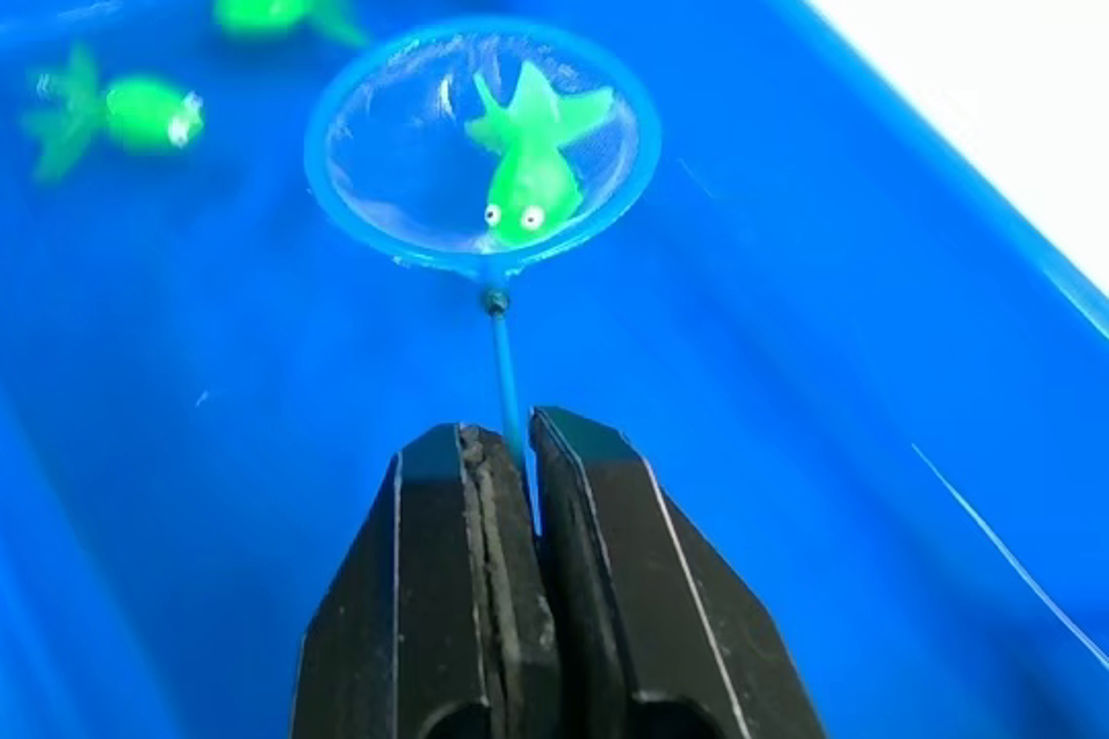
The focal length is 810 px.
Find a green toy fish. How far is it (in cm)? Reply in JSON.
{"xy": [144, 113], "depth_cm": 19.7}
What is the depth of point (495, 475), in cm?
7.7
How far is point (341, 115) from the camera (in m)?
0.169
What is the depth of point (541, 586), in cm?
6.6
